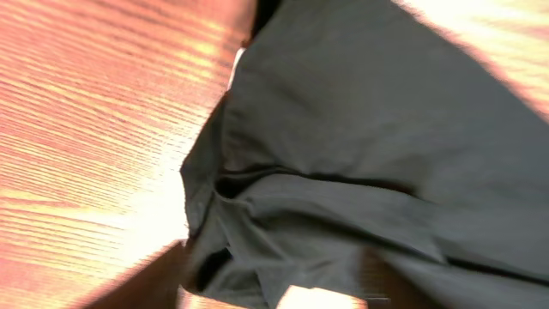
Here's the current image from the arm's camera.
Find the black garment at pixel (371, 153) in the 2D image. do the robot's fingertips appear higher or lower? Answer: lower
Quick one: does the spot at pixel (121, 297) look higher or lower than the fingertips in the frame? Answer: lower
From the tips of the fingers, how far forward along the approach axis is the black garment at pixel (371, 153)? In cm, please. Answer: 10.9 cm
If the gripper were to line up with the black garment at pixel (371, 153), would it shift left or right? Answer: right
